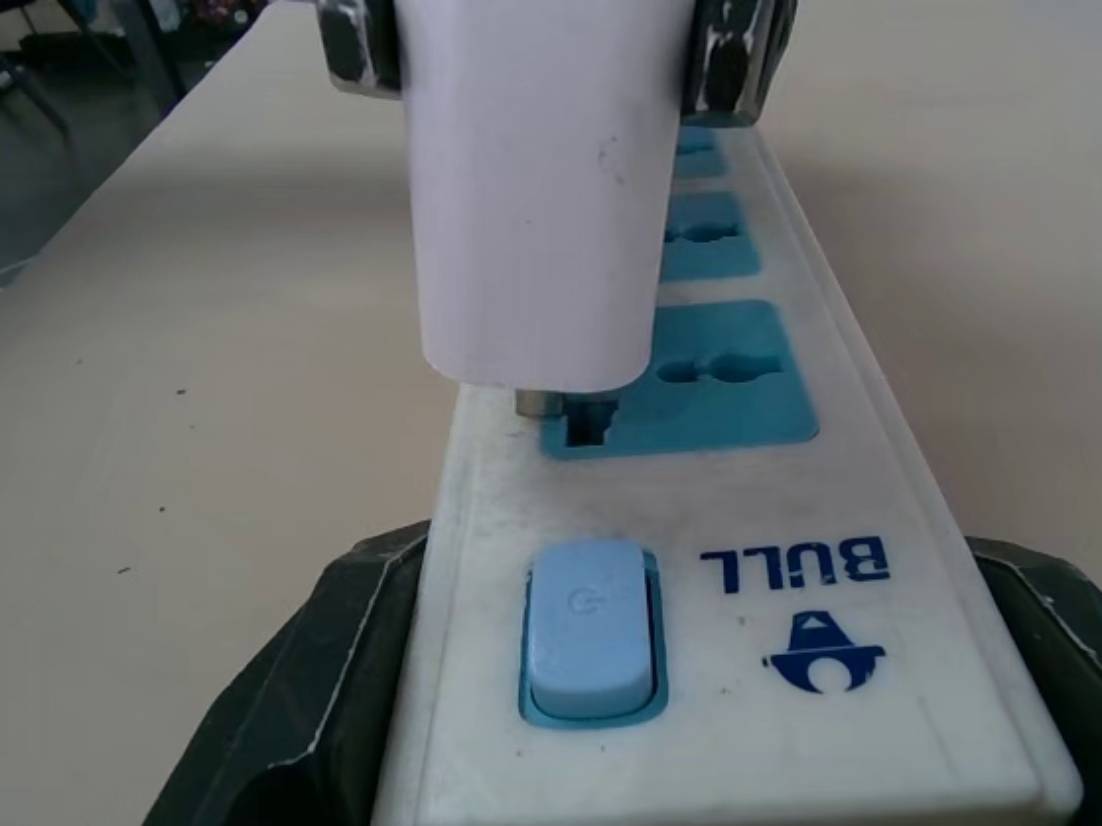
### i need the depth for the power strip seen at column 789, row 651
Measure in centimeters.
Approx. 6.9cm

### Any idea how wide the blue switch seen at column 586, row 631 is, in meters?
Approx. 0.011m

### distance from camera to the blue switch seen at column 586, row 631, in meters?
Approx. 0.069m

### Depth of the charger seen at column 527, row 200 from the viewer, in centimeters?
Approx. 7.0cm

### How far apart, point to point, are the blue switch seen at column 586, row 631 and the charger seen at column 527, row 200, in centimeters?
Approx. 3.9cm

